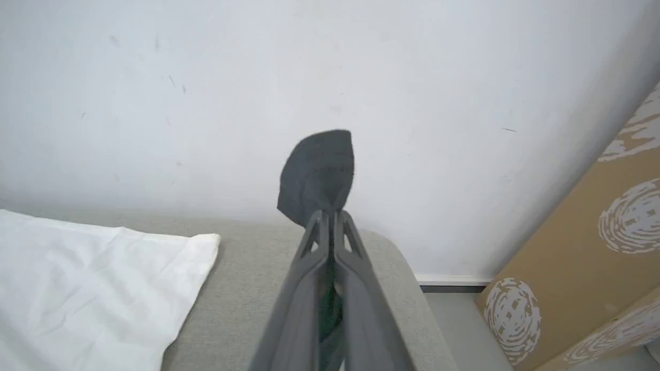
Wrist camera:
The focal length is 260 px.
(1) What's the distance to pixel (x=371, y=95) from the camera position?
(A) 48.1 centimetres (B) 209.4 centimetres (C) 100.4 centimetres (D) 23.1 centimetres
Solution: (A) 48.1 centimetres
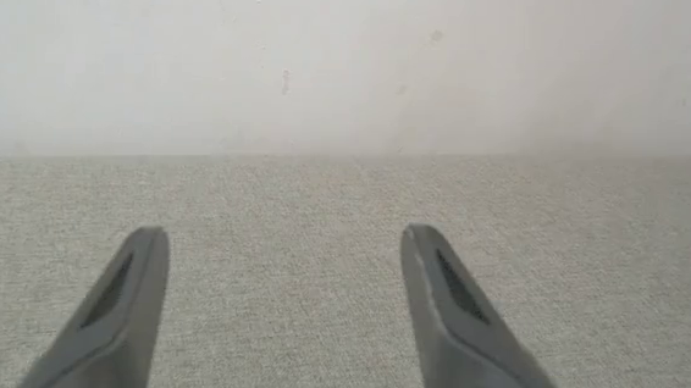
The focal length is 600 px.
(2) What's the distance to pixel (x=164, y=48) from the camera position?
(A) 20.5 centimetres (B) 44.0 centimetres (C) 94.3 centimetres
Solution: (B) 44.0 centimetres
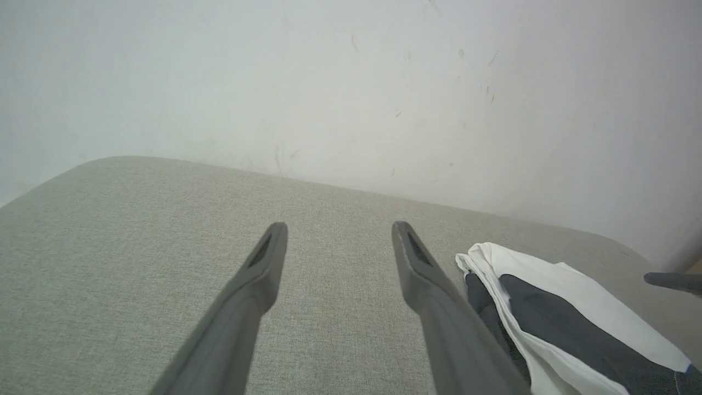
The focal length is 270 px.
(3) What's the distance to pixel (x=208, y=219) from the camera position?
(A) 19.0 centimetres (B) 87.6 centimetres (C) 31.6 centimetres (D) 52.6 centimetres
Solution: (C) 31.6 centimetres
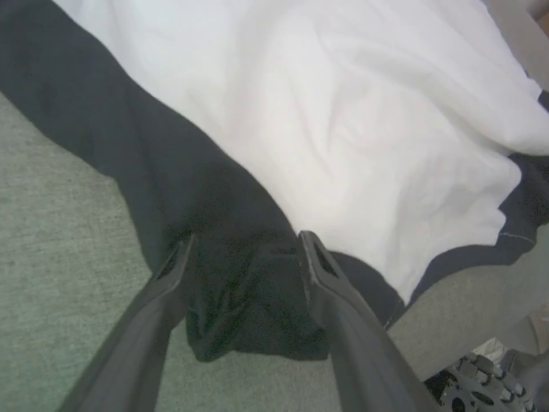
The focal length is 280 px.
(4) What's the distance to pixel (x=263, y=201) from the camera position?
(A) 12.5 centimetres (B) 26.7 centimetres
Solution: (A) 12.5 centimetres
